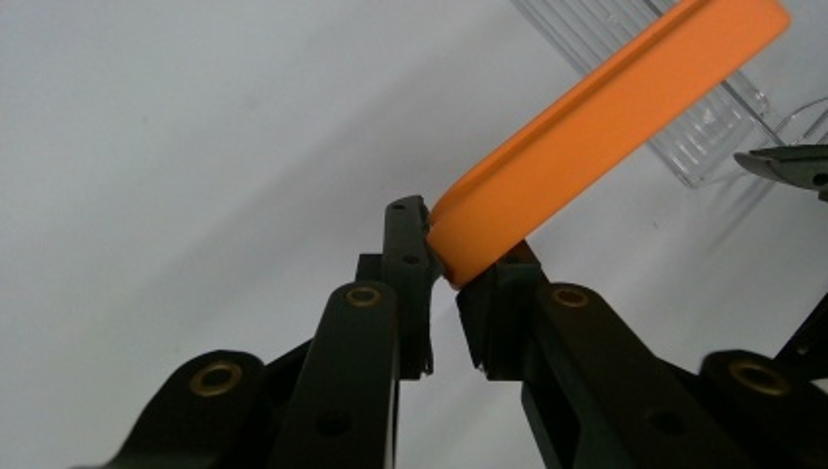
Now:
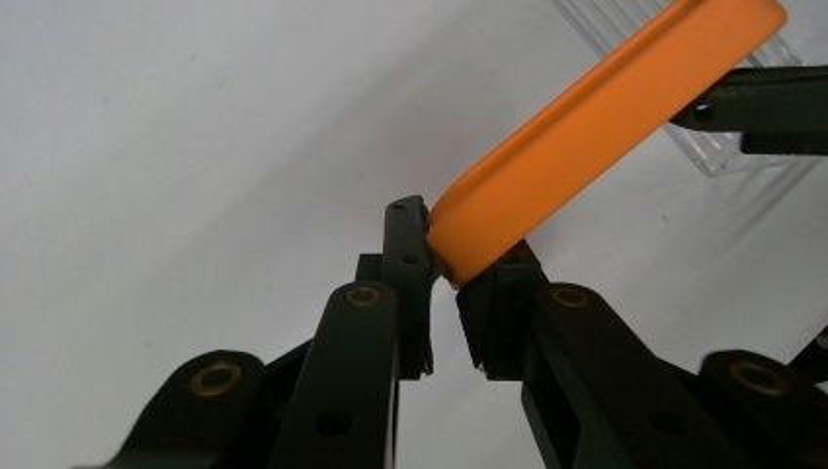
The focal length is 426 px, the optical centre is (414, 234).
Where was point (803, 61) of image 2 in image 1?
[760, 91]
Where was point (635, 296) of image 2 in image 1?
[631, 300]
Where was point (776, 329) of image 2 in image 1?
[761, 330]
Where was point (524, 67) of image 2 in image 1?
[518, 86]
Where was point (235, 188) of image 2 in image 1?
[242, 197]
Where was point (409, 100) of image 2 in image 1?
[412, 115]
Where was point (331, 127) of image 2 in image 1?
[338, 139]
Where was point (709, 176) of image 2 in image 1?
[691, 188]
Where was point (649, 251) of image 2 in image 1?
[641, 257]
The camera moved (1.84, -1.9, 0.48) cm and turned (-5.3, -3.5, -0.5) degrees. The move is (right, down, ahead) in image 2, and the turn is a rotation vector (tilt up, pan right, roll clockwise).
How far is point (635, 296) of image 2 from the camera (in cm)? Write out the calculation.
Match in image 1: (631, 300)
Lens distortion: small
Without the rotation = (631, 300) rotated by (5.3, 3.5, 0.5) degrees = (662, 264)
Shift in y = 264 − 296 = -32 px
Pixels from centre = 264 − 234 = 30 px
Depth = (focal length × move down − pixels from centre × move ahead) ÷ shift = (426 × (-1.9) − 30 × 0.48) ÷ (-32) = (-809.4 − 14.4) ÷ (-32) = -823.8 ÷ (-32) = 25.7 cm
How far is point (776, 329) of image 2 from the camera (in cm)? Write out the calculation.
Match in image 1: (761, 330)
Lens distortion: small
Without the rotation = (761, 330) rotated by (5.3, 3.5, 0.5) degrees = (799, 297)
Shift in y = 297 − 329 = -32 px
Pixels from centre = 297 − 234 = 63 px
Depth = (focal length × move down − pixels from centre × move ahead) ÷ shift = (426 × (-1.9) − 63 × 0.48) ÷ (-32) = (-809.4 − 30.24) ÷ (-32) = -839.64 ÷ (-32) = 26.2 cm
